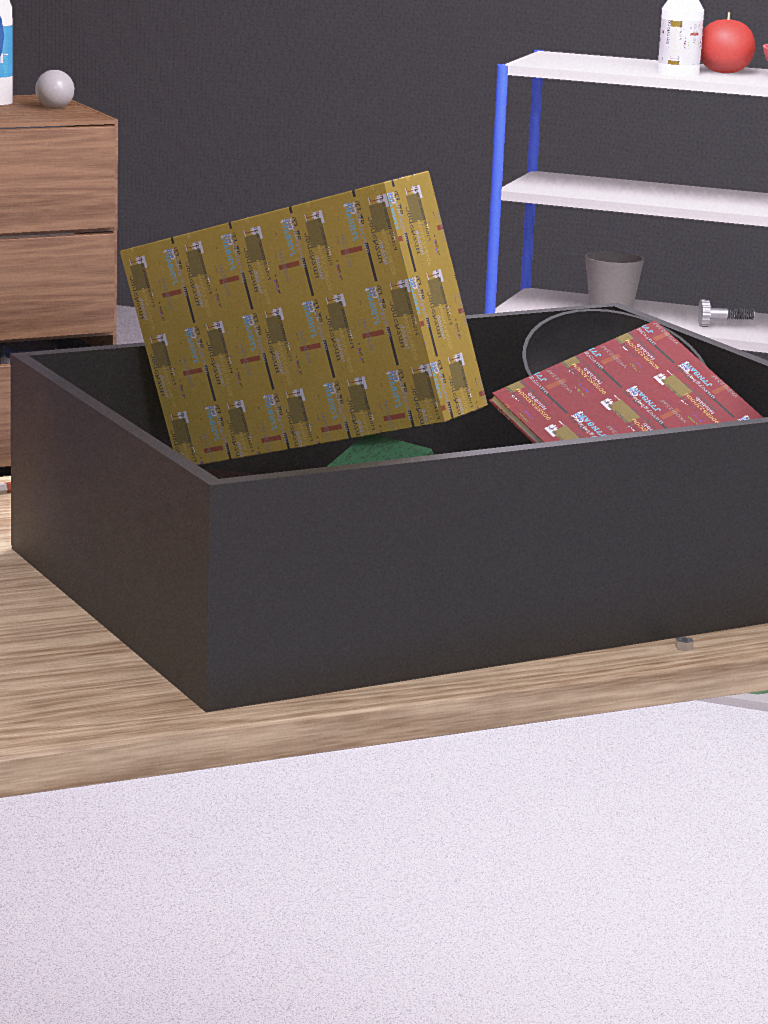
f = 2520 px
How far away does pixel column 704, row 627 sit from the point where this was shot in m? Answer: 2.00 m
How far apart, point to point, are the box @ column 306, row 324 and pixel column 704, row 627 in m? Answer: 0.40 m
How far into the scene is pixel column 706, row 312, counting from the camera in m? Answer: 3.56 m
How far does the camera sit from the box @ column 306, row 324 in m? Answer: 1.99 m
